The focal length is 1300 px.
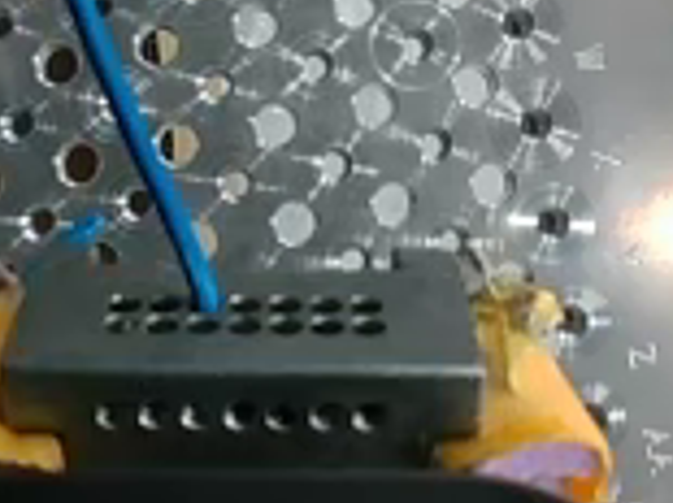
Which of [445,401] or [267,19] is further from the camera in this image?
[267,19]

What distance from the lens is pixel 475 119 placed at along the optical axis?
0.892 ft

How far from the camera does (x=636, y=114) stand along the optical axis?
27.5cm

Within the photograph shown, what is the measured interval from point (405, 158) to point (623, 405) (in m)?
0.069

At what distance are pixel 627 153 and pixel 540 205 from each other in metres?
0.021

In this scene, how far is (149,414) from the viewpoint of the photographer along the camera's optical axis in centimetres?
11.7

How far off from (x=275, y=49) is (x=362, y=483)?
7.39 inches

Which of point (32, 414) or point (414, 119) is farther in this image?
point (414, 119)

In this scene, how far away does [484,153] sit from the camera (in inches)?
10.73

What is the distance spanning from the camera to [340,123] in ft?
0.884

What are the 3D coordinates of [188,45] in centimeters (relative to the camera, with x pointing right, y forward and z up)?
(-3.0, 26.6, 4.2)

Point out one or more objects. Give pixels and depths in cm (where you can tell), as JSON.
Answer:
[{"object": "black rectangular connector", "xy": [249, 362], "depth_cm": 11.6}, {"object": "thin blue cable", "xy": [93, 49]}]

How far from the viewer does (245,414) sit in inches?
4.66

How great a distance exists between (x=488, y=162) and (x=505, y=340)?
147 mm

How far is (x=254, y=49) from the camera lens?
10.50 inches

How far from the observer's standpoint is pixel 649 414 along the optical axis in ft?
0.912

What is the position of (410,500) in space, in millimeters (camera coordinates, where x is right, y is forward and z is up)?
(5, 88, -17)

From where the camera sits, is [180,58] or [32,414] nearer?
[32,414]
